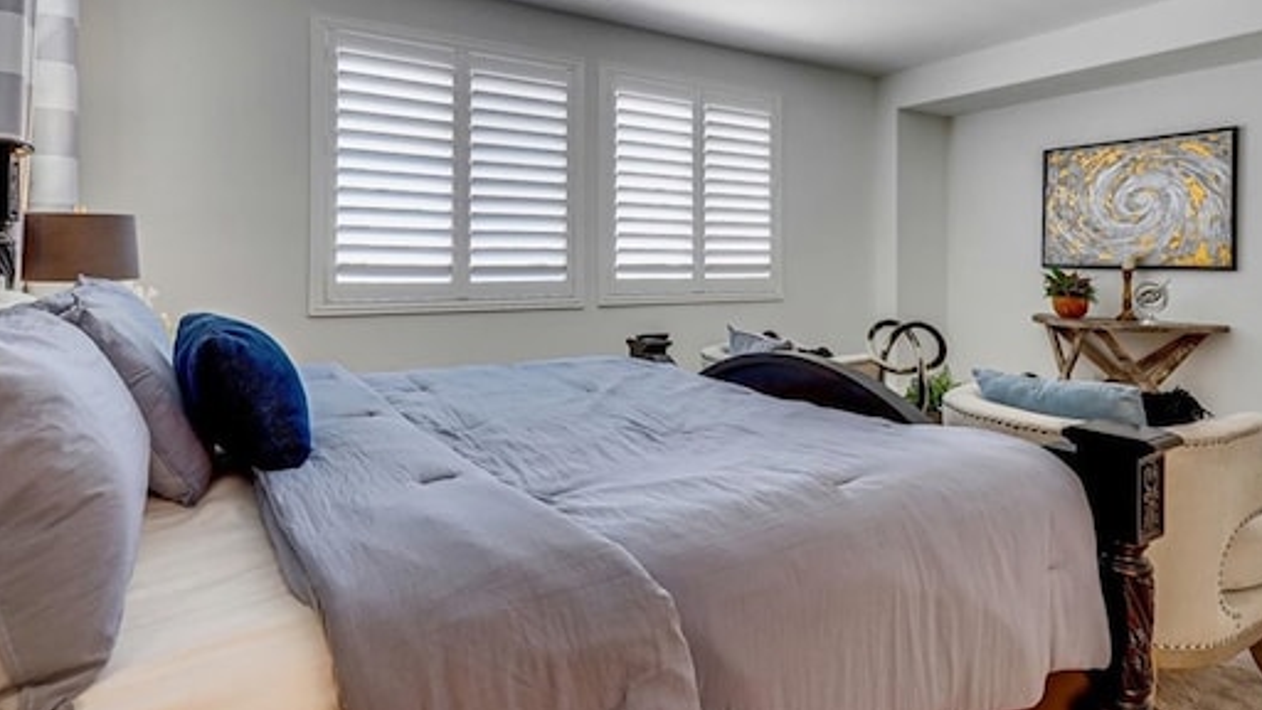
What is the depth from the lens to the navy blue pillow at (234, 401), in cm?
141.3
